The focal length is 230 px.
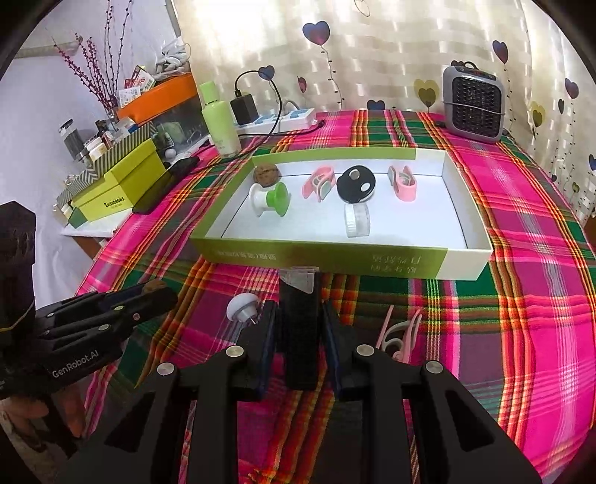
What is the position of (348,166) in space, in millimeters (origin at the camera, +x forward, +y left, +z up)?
(250, -61, 96)

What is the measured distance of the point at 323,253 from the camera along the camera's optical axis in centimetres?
15.8

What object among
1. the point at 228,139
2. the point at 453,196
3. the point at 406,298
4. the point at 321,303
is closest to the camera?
the point at 321,303

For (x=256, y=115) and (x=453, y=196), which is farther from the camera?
(x=256, y=115)

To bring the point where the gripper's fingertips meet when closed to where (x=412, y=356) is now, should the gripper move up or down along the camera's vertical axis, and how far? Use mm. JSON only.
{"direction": "down", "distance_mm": 30}

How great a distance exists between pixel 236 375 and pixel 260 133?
1.409 ft

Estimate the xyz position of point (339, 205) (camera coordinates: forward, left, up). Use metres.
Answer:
(0.225, -0.043, 0.044)

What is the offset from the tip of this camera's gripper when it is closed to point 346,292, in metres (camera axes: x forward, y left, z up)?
(0.031, -0.035, 0.006)

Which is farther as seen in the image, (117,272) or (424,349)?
(117,272)

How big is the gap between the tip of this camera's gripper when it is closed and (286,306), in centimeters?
2.4

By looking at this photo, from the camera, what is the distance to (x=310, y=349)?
0.336 ft

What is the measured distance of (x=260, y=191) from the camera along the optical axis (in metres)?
0.230

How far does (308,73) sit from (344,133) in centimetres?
24.4

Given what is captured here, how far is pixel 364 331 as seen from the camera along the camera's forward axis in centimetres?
13.8

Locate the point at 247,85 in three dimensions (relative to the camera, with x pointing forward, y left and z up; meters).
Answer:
(0.504, 0.135, 0.455)

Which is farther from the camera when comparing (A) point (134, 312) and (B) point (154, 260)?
(B) point (154, 260)

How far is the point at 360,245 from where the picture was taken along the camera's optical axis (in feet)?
0.468

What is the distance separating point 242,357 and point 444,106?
452mm

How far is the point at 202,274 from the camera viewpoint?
20.5cm

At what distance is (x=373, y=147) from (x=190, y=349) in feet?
0.868

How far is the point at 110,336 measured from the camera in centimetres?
8.4

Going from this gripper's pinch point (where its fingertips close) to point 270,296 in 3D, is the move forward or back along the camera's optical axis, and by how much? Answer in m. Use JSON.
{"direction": "forward", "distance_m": 0.044}

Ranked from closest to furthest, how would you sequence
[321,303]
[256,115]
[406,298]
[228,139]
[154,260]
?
1. [321,303]
2. [406,298]
3. [154,260]
4. [228,139]
5. [256,115]

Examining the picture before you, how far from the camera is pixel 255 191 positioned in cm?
23.1

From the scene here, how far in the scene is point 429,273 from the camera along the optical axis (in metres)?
0.144

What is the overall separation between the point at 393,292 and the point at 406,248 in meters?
0.036

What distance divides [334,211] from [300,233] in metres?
0.042
